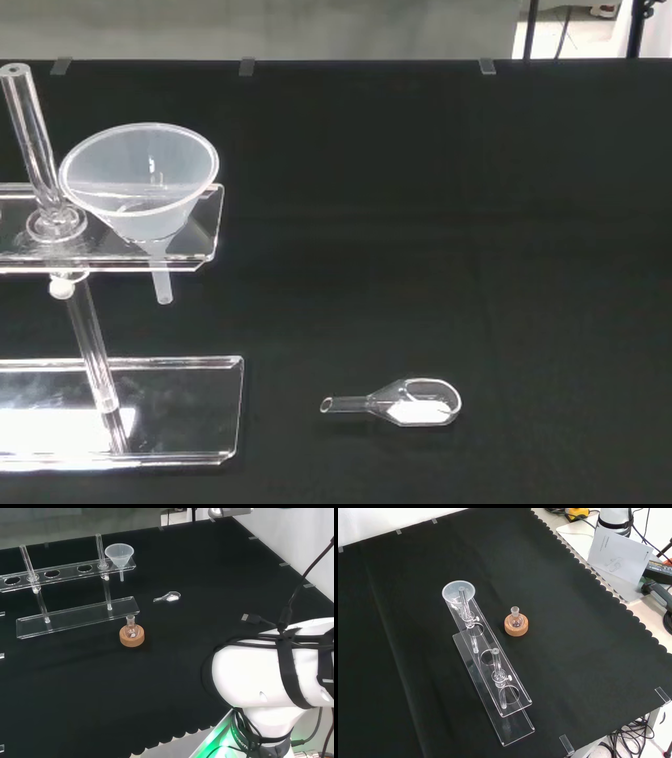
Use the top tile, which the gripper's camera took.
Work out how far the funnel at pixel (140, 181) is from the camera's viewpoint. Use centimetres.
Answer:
50.4 cm
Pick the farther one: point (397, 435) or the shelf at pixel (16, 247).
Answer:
point (397, 435)
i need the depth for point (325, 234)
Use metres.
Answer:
0.779 m
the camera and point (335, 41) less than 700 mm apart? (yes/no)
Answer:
no
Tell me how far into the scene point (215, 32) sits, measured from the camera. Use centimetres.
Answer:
149.6 cm
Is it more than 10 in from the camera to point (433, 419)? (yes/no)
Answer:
yes
